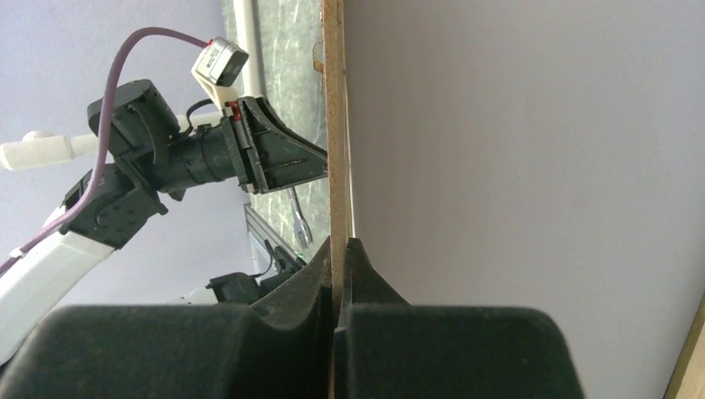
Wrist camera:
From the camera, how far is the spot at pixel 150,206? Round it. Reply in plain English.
Approximately 39 centimetres.
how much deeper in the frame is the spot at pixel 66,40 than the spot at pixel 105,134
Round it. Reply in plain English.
That's about 25 centimetres.
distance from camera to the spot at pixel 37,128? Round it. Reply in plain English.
Maybe 60 centimetres.
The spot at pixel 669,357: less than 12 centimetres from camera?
no
